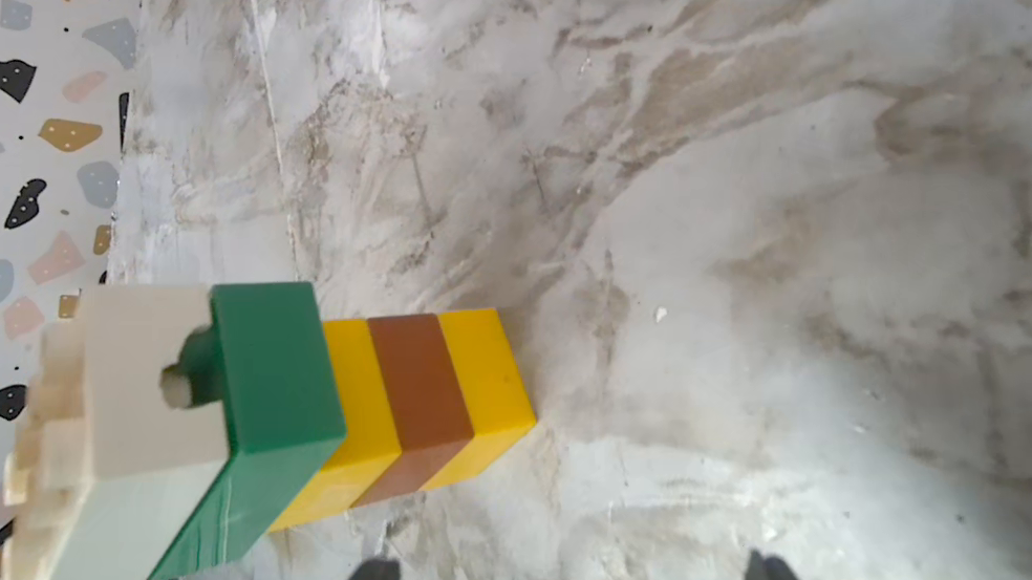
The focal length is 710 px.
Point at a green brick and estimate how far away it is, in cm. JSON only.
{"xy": [264, 357], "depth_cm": 13.1}
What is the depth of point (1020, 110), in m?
0.105
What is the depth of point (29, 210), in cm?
57.9
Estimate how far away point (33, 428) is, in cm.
11.6
